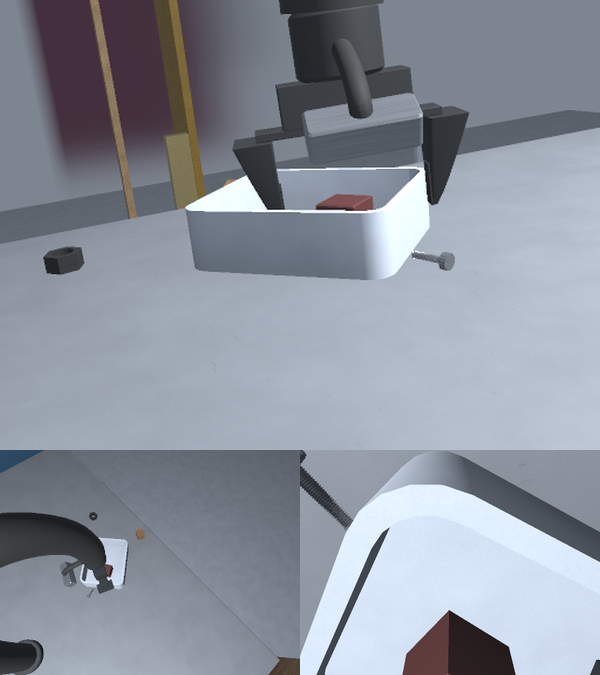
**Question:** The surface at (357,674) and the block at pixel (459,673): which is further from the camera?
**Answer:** the surface at (357,674)

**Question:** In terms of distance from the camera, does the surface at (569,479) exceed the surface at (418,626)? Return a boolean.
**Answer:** false

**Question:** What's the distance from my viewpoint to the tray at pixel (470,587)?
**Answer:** about 10.3cm

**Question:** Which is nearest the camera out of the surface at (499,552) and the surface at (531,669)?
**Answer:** the surface at (499,552)

